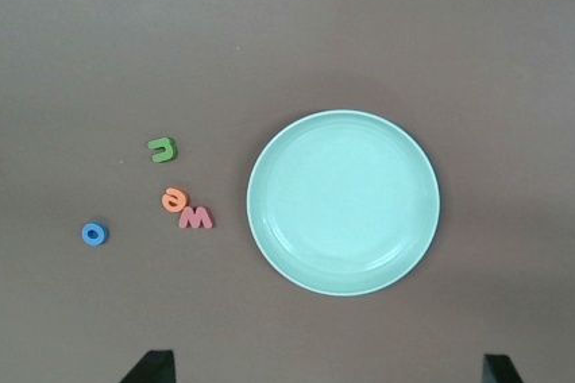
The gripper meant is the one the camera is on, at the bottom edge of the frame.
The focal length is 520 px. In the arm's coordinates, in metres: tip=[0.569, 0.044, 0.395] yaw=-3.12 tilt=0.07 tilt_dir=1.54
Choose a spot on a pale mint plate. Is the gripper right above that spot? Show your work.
Pale mint plate: at (342, 190)
Spot straight below the gripper: (354, 165)
Gap right in the picture ≈ -0.015 m
Gap up in the picture ≈ -0.028 m
Picture right, in the arm's axes = (cos(yaw), sin(yaw)) = (cos(-3.12), sin(-3.12)) = (-1.000, -0.022)
Picture up, in the arm's axes = (-sin(yaw), cos(yaw)) = (0.022, -1.000)
Move = gap right × picture right + gap up × picture up = -0.015 × (-1.000, -0.022) + (-0.028) × (0.022, -1.000) = (0.014, 0.028) m
Goal = tip + move = (0.569, 0.044) + (0.014, 0.028) = (0.583, 0.072) m
Length of the move = √(0.014² + 0.028²) = 0.031 m
Lined up (within 0.02 m)? 0.031 ≥ 0.02, so no
